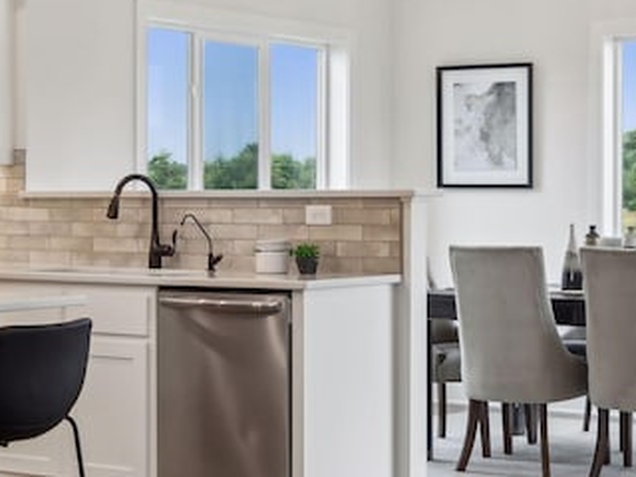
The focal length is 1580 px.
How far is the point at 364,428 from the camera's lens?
5.72 m

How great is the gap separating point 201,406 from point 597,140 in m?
3.65

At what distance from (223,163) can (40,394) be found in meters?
4.19

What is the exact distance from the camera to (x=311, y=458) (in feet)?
17.9

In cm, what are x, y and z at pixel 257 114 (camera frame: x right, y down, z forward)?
(-33, -67, 852)

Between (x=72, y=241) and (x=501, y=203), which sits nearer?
(x=72, y=241)

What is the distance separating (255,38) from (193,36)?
53 cm

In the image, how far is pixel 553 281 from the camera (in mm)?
8606

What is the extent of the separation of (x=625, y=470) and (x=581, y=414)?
5.93ft

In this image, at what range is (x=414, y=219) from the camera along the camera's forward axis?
5794mm

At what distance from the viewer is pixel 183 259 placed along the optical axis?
631 cm

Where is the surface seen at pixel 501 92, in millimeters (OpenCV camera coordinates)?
(1033, -821, 8842)

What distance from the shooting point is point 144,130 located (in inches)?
296

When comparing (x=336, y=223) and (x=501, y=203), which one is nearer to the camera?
(x=336, y=223)

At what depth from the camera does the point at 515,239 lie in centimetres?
880

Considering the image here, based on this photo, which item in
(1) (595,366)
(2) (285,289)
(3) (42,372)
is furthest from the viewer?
(1) (595,366)

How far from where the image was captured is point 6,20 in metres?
6.85

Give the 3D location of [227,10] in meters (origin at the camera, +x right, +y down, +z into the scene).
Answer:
(-0.46, -1.16, 8.04)

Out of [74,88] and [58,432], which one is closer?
[58,432]

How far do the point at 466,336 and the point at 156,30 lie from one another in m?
2.29

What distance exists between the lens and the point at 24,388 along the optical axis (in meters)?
4.16

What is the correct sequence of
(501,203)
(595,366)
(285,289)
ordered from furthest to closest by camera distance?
(501,203)
(595,366)
(285,289)

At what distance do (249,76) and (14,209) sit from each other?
198cm
